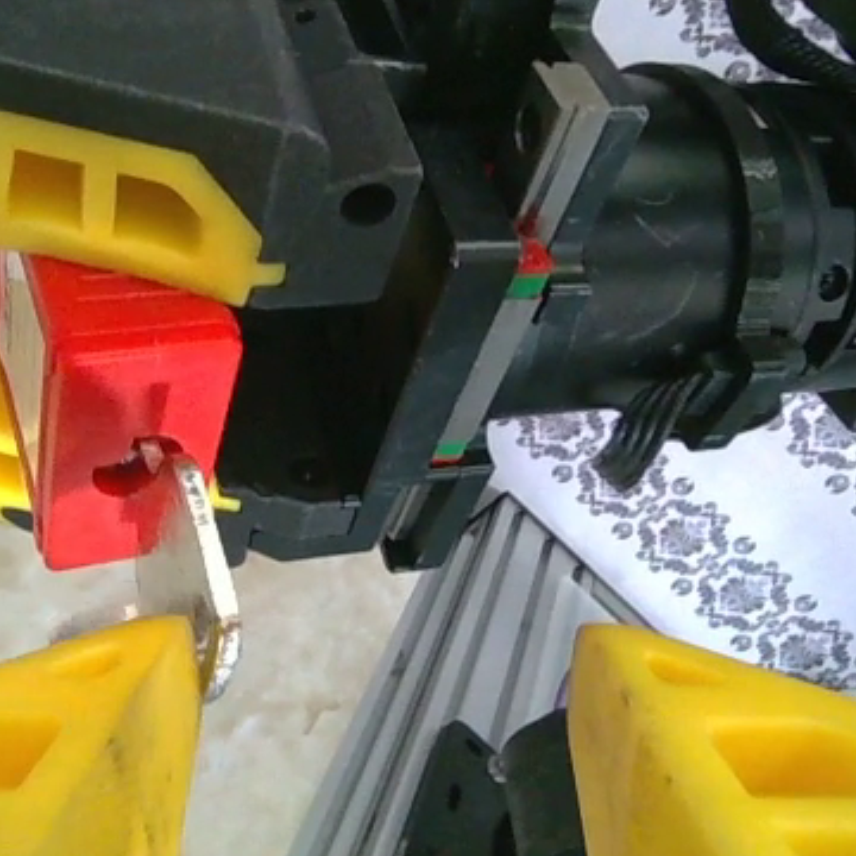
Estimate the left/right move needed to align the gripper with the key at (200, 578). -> Left by 1.9 cm.
